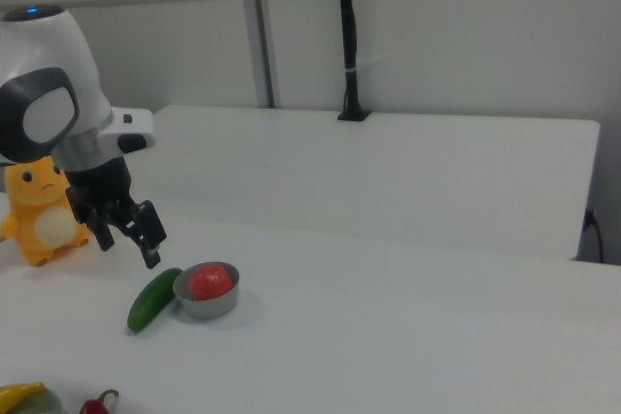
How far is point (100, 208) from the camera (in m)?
0.907
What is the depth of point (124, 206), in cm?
87.7
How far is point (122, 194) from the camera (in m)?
0.872
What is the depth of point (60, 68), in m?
0.743
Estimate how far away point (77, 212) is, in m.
0.953
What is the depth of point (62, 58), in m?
0.743
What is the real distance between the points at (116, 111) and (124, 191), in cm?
9.9
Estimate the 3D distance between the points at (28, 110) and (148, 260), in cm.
28.3
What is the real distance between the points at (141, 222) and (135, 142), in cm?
10.1
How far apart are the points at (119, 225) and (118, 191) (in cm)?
5.1
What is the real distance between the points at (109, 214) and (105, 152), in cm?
9.8
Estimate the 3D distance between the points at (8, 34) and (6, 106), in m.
0.089
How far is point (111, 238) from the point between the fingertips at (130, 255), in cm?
4.5
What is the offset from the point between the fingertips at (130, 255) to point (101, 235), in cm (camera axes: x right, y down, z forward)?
-4.2, -2.9, 0.4
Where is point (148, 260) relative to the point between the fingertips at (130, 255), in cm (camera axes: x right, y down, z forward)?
3.0, 0.6, -4.3
